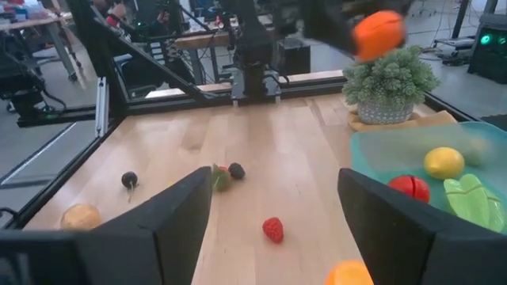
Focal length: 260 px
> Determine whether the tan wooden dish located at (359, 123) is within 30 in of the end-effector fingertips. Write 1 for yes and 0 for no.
1
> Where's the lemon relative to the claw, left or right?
right
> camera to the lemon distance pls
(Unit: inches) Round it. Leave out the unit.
13
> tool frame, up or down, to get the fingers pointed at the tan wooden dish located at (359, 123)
down
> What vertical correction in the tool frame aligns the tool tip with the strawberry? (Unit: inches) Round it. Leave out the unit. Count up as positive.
-6
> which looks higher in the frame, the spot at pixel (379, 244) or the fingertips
the fingertips
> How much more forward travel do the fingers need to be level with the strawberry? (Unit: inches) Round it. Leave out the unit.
6
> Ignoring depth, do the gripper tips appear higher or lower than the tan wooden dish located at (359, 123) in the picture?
lower
